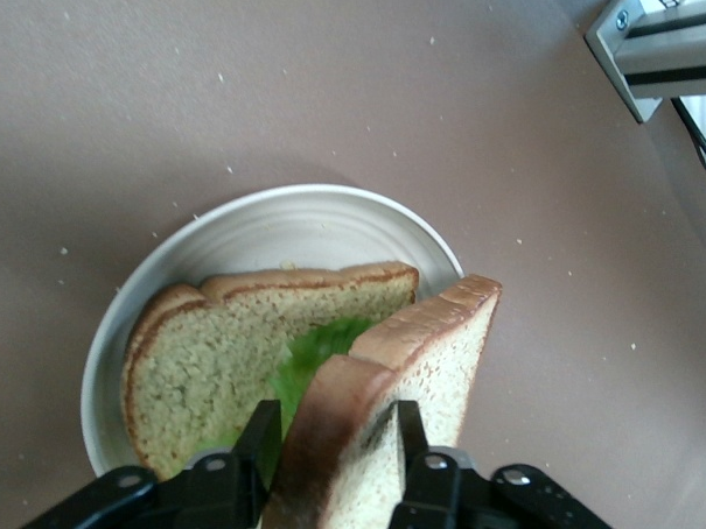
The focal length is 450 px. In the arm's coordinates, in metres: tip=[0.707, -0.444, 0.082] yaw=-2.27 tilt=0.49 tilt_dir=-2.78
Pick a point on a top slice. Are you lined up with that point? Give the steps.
Top slice: at (416, 353)
Going straight down, the gripper lands at: (338, 425)
Error right in the picture ≈ 0.025 m
Error up in the picture ≈ 0.029 m
Picture right, in the arm's axes = (cos(yaw), sin(yaw)) = (cos(-2.27), sin(-2.27)) = (-0.644, -0.765)
Picture up, in the arm's axes = (-sin(yaw), cos(yaw)) = (0.765, -0.644)
Move = error right × picture right + error up × picture up = 0.025 × (-0.644, -0.765) + 0.029 × (0.765, -0.644) = (0.006, -0.038) m
Target = tip + move = (0.707, -0.444) + (0.006, -0.038) = (0.713, -0.482) m
Length of the move = √(0.006² + (-0.038)²) = 0.038 m
Lined up (within 0.02 m)? 0.038 ≥ 0.02, so no
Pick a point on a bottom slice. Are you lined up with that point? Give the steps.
Bottom slice: at (207, 341)
Going straight down, the gripper lands at: (338, 425)
Error right in the picture ≈ -0.037 m
Error up in the picture ≈ 0.012 m
Picture right, in the arm's axes = (cos(yaw), sin(yaw)) = (cos(-2.27), sin(-2.27)) = (-0.644, -0.765)
Picture up, in the arm's axes = (-sin(yaw), cos(yaw)) = (0.765, -0.644)
Move = error right × picture right + error up × picture up = -0.037 × (-0.644, -0.765) + 0.012 × (0.765, -0.644) = (0.033, 0.021) m
Target = tip + move = (0.707, -0.444) + (0.033, 0.021) = (0.740, -0.423) m
Length of the move = √(0.033² + 0.021²) = 0.039 m
Lined up (within 0.02 m)? 0.039 ≥ 0.02, so no
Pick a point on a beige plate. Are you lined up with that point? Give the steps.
Beige plate: at (280, 197)
Going straight down, the gripper lands at: (338, 425)
Error right in the picture ≈ 0.002 m
Error up in the picture ≈ 0.072 m
Picture right, in the arm's axes = (cos(yaw), sin(yaw)) = (cos(-2.27), sin(-2.27)) = (-0.644, -0.765)
Picture up, in the arm's axes = (-sin(yaw), cos(yaw)) = (0.765, -0.644)
Move = error right × picture right + error up × picture up = 0.002 × (-0.644, -0.765) + 0.072 × (0.765, -0.644) = (0.054, -0.048) m
Target = tip + move = (0.707, -0.444) + (0.054, -0.048) = (0.761, -0.492) m
Length of the move = √(0.054² + (-0.048)²) = 0.072 m
Lined up (within 0.02 m)? 0.072 ≥ 0.02, so no
